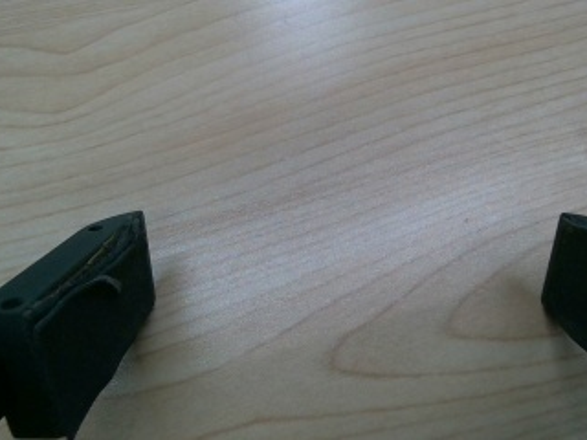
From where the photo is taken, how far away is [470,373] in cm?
8.7

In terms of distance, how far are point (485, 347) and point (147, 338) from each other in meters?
0.078

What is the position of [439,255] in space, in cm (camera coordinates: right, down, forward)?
(3.7, 0.9, 9.9)

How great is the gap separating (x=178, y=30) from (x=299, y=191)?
0.244 ft

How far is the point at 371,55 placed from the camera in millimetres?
127

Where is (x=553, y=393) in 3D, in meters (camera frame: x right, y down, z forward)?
(0.057, 0.038, 0.085)

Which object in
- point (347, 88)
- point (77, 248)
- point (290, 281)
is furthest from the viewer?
point (347, 88)

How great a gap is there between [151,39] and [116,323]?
0.328 ft

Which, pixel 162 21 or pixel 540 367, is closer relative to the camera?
pixel 540 367

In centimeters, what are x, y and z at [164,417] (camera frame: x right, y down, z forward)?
(-2.8, 4.3, 8.6)

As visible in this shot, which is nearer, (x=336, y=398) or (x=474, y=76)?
(x=336, y=398)

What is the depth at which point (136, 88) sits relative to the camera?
0.124 metres

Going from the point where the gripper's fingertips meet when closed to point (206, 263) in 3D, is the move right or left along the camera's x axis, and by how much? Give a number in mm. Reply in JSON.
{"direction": "left", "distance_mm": 35}

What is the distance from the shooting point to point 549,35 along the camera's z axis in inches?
5.04

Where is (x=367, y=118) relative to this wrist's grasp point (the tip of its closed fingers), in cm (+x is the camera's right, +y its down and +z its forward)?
(0.8, -3.2, 0.6)

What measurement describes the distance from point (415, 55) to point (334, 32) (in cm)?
2.8

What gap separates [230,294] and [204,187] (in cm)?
3.1

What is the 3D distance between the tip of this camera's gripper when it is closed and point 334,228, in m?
0.009

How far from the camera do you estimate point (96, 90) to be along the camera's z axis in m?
0.125

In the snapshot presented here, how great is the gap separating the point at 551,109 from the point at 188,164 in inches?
4.25

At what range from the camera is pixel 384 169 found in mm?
109

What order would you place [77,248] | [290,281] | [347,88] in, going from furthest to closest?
[347,88], [290,281], [77,248]

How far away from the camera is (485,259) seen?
98 millimetres

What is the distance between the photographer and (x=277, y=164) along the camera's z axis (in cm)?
11.1

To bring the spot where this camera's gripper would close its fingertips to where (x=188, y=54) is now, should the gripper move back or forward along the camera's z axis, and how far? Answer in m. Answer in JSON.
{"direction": "forward", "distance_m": 0.019}

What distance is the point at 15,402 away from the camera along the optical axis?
0.059 meters

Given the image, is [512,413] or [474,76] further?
[474,76]
